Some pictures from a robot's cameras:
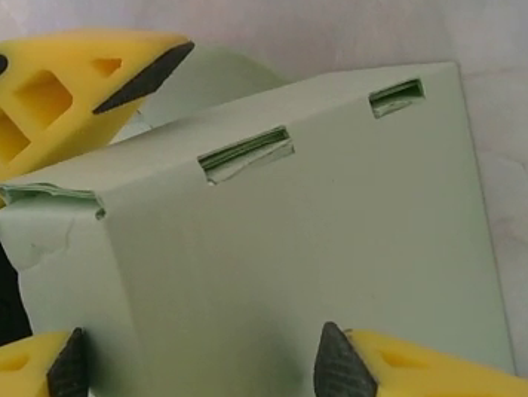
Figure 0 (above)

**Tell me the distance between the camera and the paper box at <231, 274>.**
10.0 cm

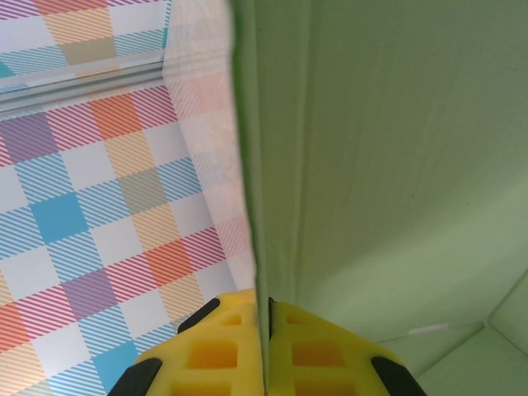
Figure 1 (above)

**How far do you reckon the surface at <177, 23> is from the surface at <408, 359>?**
47.6 cm

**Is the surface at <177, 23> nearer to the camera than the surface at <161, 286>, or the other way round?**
the surface at <177, 23>

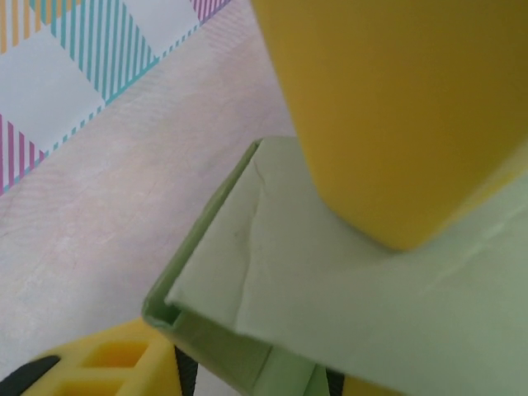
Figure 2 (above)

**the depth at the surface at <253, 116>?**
24.9 cm

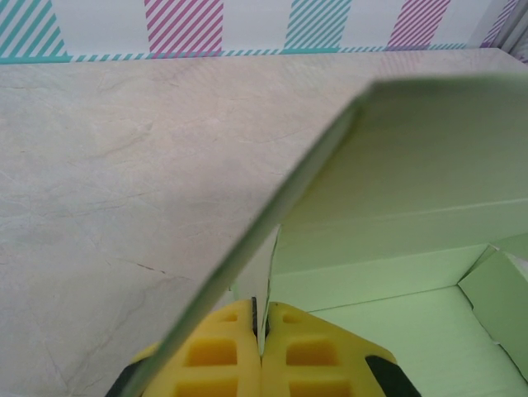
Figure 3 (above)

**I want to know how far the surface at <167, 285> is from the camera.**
18.6 cm

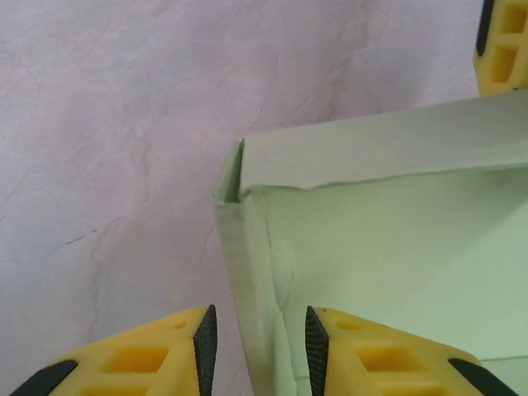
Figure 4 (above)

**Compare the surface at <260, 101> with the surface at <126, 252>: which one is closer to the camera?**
the surface at <126, 252>

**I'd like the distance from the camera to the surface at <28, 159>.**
21.1 cm

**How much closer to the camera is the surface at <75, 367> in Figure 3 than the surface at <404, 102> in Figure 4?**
4.8 cm

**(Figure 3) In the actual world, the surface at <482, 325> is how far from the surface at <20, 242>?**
27.8 cm

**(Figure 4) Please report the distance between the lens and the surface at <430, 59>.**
21.1 cm

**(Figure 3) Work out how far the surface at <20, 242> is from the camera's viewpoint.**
19.1 cm

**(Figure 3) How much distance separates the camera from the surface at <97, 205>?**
21.6 cm

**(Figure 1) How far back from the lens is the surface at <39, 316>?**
65.5 cm

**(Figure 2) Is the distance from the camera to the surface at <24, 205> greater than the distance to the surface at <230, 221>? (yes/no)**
yes

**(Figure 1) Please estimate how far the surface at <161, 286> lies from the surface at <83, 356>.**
21.1 cm

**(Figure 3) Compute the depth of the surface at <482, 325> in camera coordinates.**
18.9 cm

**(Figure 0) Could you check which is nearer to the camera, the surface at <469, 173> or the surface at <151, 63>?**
the surface at <151, 63>

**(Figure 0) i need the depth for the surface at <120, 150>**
11.0 cm

